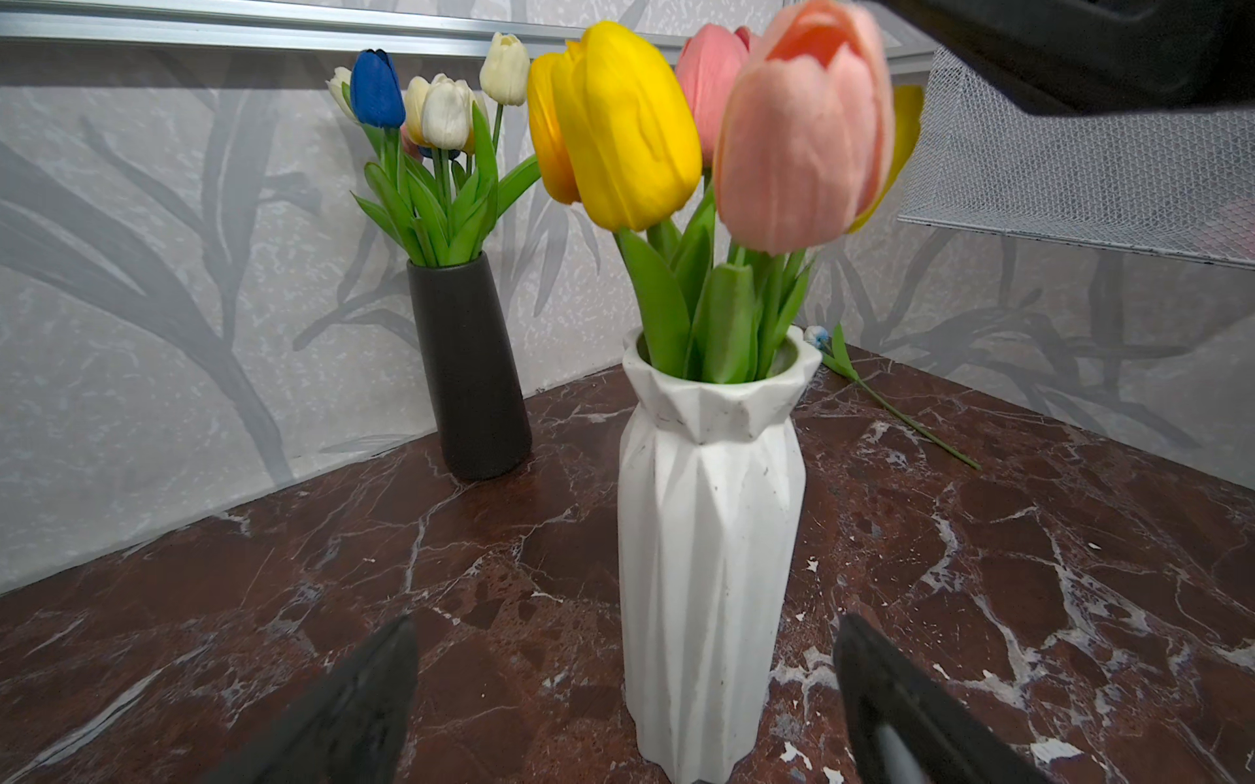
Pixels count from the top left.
[request] Imagine a barrier running down the left edge of the frame. Which would be nearer to it sideways, the black vase at pixel column 464, row 338 or the flower at pixel column 804, row 153?
1) the flower
2) the black vase
[reply] 2) the black vase
[request] Someone faces the lens and wants the black vase at pixel column 464, row 338. Starting from the white vase at pixel column 712, row 472, which way should they reach, their left or right?
1) left
2) right
[reply] 2) right
[request] Making a collage where they overlap and the real depth order is kept, which of the flower at pixel column 804, row 153 or the white vase at pixel column 712, row 472 goes behind?
1) the white vase
2) the flower
[reply] 1) the white vase
